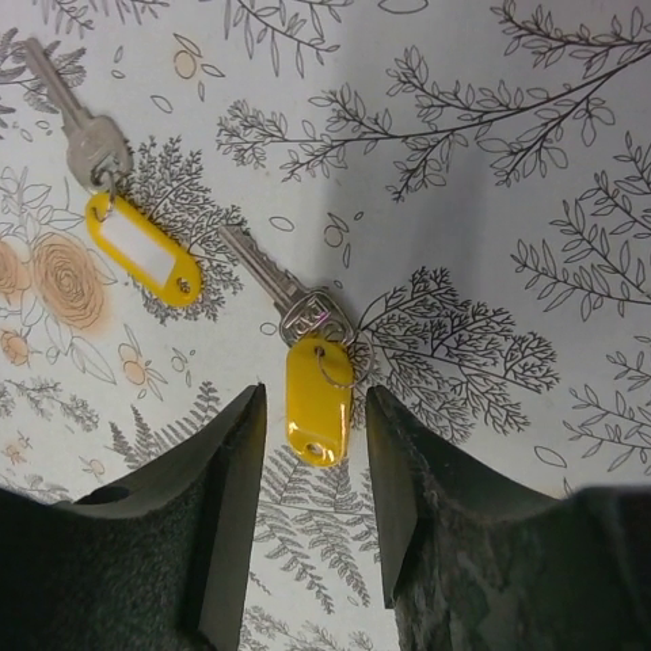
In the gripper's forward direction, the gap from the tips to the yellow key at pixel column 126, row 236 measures 6 centimetres.
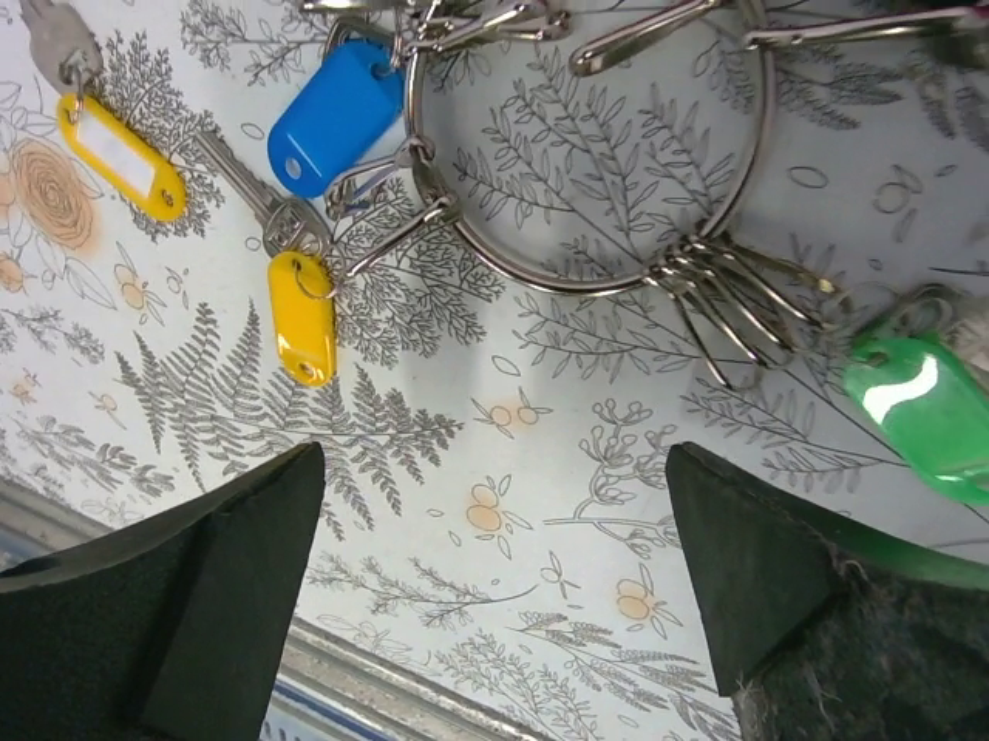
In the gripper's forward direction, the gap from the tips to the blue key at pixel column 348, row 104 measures 7 centimetres.
